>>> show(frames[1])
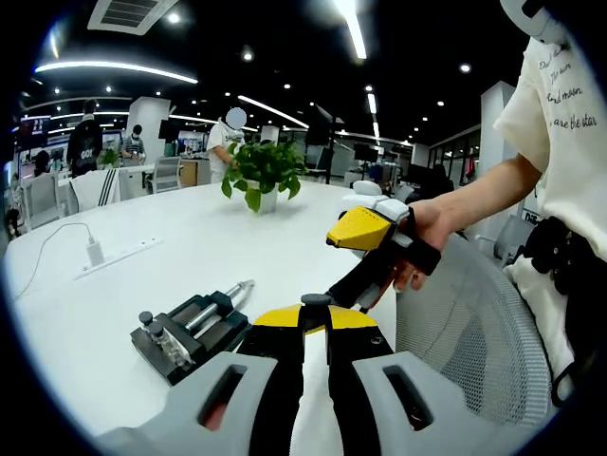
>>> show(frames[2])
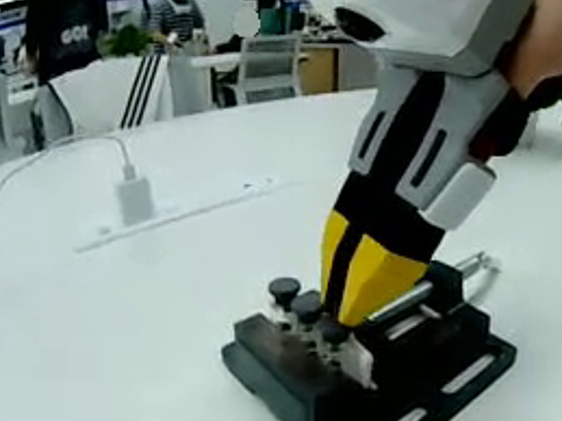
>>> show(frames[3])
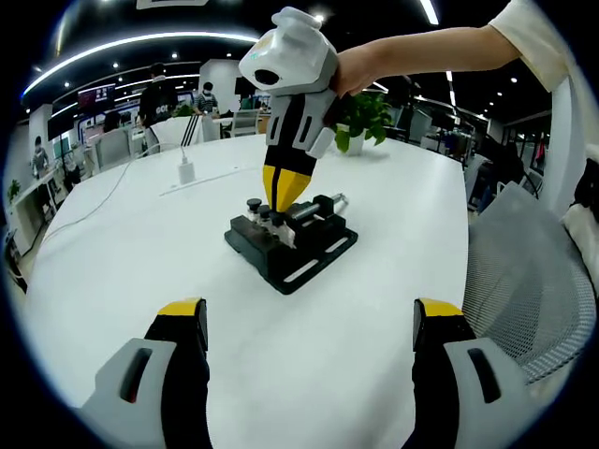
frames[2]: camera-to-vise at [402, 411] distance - 23.3 centimeters
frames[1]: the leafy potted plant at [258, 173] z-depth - 70.8 centimeters
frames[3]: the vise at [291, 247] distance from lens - 22.4 centimeters
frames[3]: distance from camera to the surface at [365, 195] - 44.1 centimeters
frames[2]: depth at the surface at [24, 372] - 29.2 centimeters
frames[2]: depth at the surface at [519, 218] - 47.2 centimeters
